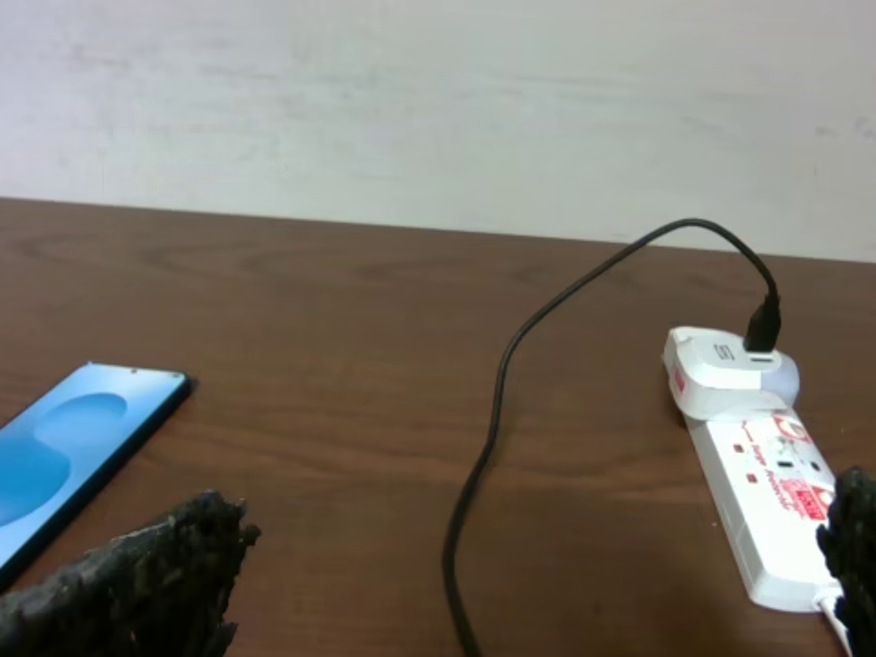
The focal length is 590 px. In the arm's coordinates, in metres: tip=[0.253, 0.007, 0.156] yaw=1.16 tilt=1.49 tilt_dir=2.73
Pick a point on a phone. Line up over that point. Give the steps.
Phone: at (17, 486)
Spot straight below the gripper: below the picture
Error right in the picture ~ -0.232 m
Error up in the picture ~ 0.140 m
Picture right, in the arm's axes = (cos(yaw), sin(yaw)) = (cos(1.16), sin(1.16)) = (0.399, 0.917)
Picture up, in the arm's axes = (-sin(yaw), cos(yaw)) = (-0.917, 0.399)
Move = error right * picture right + error up * picture up = -0.232 * (0.399, 0.917) + 0.140 * (-0.917, 0.399) = (-0.221, -0.157) m
New position = tip + move = (0.253, 0.007) + (-0.221, -0.157) = (0.032, -0.150) m
Length of the move = sqrt((-0.221)**2 + (-0.157)**2) = 0.271 m
Lined up before moving (within 0.02 m)? 0.271 >= 0.02, so no
